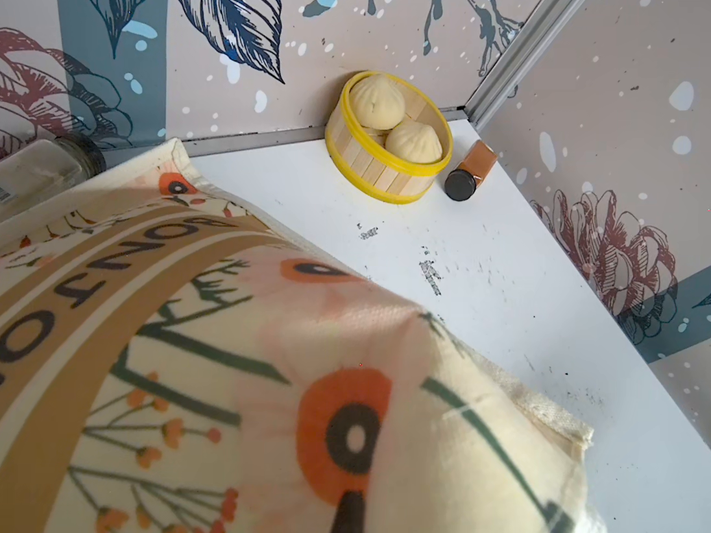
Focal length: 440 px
Q1. What depth does the camera see the spot at pixel x=494, y=216 at?
(a) 66.1 centimeters
(b) 34.1 centimeters
A1. a

Q2. depth of the spot at pixel x=708, y=284
(a) 62.6 centimeters
(b) 88.6 centimeters
A2. a

Q3. please estimate depth for the spot at pixel x=212, y=91
(a) 77.8 centimeters
(b) 48.4 centimeters
A3. b

Q4. What's the depth of the spot at pixel x=448, y=32 in this frame?
(a) 91.0 centimeters
(b) 62.7 centimeters
A4. b

Q5. For this image, is the spot at pixel x=322, y=22 less than 21 centimeters away from the camera?
(a) No
(b) Yes
A5. a

